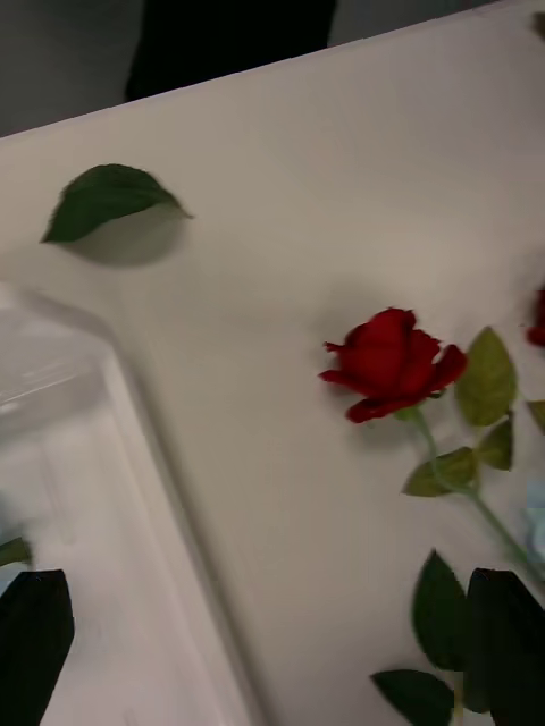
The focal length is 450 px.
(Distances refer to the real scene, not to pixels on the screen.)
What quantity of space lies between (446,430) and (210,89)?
13.85 inches

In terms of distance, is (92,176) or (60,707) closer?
(60,707)

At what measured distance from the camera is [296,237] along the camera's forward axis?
0.37 m

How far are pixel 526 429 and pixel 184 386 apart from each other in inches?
10.80

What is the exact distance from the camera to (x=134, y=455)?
280 millimetres

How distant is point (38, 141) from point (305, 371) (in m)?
0.28

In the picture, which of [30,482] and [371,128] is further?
[371,128]

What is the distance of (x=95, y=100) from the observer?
3.836 feet

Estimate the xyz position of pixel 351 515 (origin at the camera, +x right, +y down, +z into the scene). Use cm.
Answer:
(6.0, 11.2, 32.6)

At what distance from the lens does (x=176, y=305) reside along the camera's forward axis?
1.122 feet

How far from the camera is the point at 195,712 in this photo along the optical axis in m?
0.28

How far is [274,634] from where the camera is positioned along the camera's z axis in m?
0.30

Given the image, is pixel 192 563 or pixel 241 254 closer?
pixel 192 563

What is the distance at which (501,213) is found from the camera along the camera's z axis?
15.63 inches

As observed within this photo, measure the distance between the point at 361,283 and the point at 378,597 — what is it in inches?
9.42

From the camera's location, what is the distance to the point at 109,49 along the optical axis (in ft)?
3.92

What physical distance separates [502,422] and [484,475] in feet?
0.17

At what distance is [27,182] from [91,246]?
0.07 m

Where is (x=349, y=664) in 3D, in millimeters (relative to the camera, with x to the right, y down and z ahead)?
(55, 209, 305)

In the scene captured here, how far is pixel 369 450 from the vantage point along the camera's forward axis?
1.109 ft

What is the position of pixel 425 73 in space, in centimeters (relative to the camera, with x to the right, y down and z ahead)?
(14.8, -27.7, 41.9)
